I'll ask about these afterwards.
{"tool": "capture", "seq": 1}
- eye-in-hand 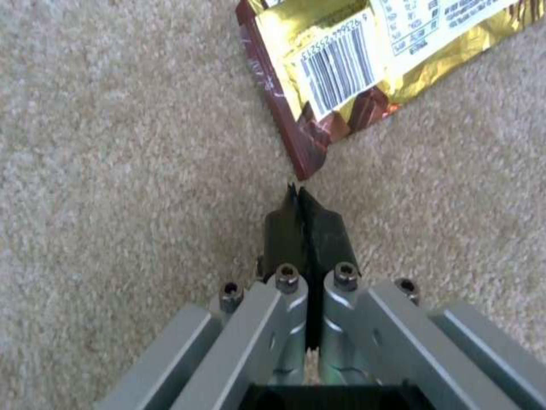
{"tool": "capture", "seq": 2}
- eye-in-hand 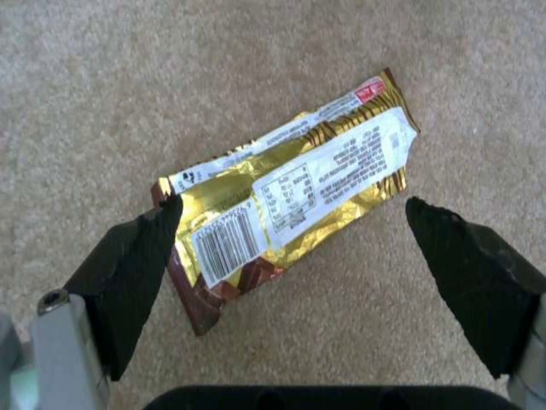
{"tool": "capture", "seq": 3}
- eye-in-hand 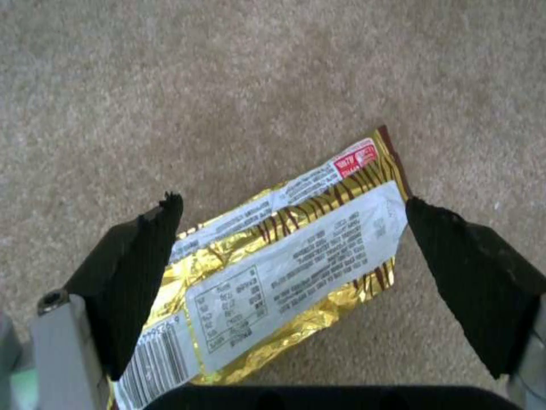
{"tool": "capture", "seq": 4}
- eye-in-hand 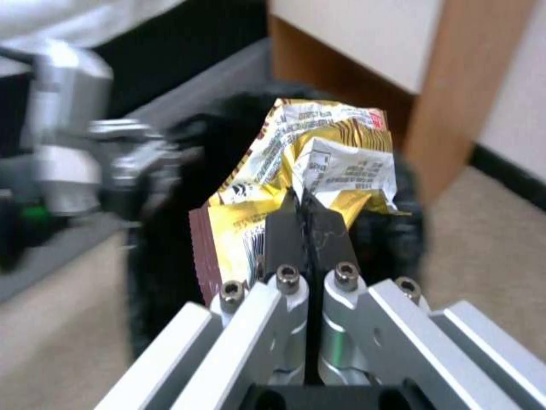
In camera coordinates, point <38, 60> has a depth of 22 cm.
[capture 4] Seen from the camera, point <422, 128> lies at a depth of 48 cm.
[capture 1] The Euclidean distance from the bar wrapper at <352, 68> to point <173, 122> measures 9 cm.
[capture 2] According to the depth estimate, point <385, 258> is 20 cm from the camera.
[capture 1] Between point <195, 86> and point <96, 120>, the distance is 5 cm.
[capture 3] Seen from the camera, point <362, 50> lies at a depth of 21 cm.
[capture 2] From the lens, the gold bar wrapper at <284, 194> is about 17 cm away.
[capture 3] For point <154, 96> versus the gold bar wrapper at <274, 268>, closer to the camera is the gold bar wrapper at <274, 268>.
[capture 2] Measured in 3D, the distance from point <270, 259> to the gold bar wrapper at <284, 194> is 3 cm.
